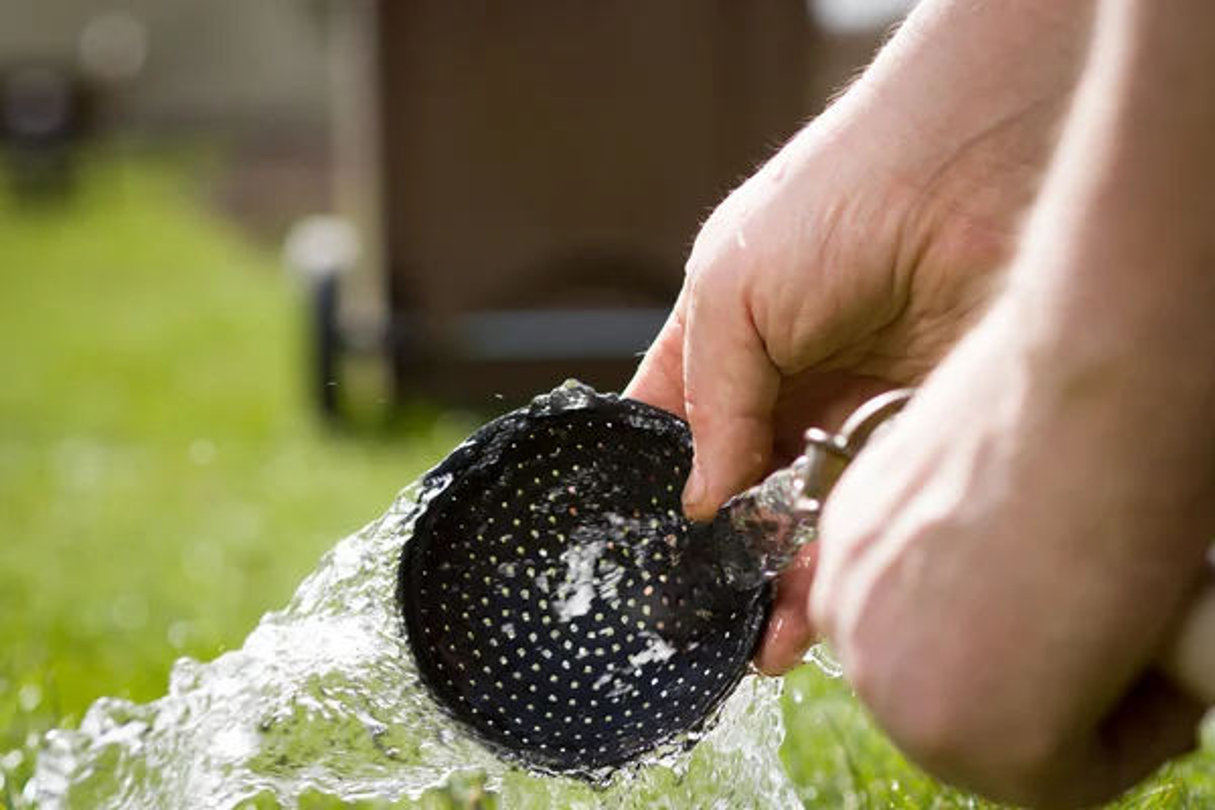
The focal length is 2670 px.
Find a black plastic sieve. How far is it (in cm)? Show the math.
Pixel: (582, 586)
Edges: (472, 436), (695, 736)
Size in pixels = √((695 - 472)² + (736 - 436)²) = 374 px
Real size ≈ 8.7 cm
Depth = focal length · real size / size in pixels = 2670 · 8.7 / 374 = 62.1 cm
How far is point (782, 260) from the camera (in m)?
0.61
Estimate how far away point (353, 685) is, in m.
0.62
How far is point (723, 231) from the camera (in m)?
0.62
